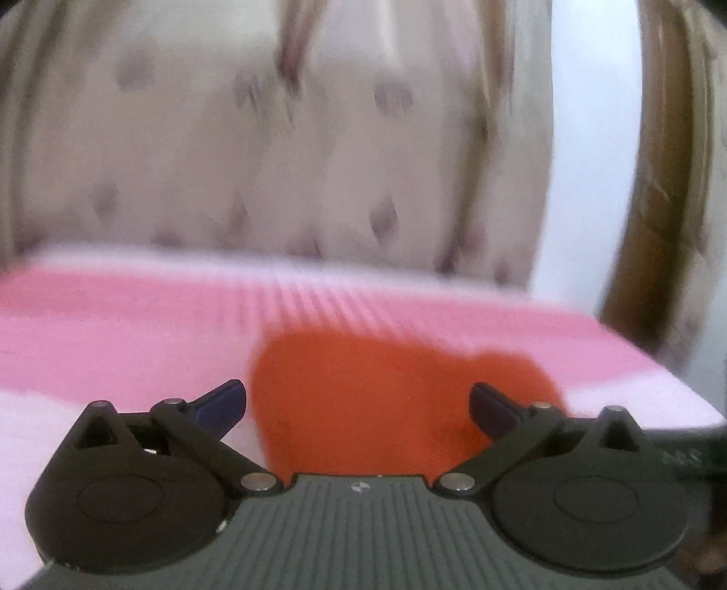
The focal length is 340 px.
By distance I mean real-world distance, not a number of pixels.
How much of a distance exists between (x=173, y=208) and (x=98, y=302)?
273 mm

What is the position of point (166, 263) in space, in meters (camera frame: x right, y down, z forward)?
(-0.298, -0.058, 0.454)

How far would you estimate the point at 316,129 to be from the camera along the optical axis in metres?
0.525

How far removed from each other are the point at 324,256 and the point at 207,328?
334mm

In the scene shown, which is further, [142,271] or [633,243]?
[633,243]

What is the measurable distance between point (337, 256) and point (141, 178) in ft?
1.298

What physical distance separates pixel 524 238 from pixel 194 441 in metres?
0.775

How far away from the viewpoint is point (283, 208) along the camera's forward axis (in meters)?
0.567

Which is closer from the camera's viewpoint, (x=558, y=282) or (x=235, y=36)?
(x=235, y=36)

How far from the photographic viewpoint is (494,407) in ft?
0.371

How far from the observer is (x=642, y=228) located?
0.845 meters

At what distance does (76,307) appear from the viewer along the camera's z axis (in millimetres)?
278

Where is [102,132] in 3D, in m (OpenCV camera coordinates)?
(-0.453, -0.294, 0.403)

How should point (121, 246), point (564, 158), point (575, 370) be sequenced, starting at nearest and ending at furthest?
point (575, 370) < point (121, 246) < point (564, 158)

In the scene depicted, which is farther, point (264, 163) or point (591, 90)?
point (591, 90)

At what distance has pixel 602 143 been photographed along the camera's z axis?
0.679m

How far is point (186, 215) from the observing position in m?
0.529

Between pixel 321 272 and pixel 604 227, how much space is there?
81.4 cm

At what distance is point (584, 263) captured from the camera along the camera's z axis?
811 mm

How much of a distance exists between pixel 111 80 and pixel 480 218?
76.1cm

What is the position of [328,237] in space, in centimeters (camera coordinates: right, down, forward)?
(-6.2, -11.8, 61.0)

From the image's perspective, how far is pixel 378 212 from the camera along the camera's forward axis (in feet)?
2.023

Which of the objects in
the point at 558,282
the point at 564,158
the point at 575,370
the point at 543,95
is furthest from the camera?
the point at 558,282
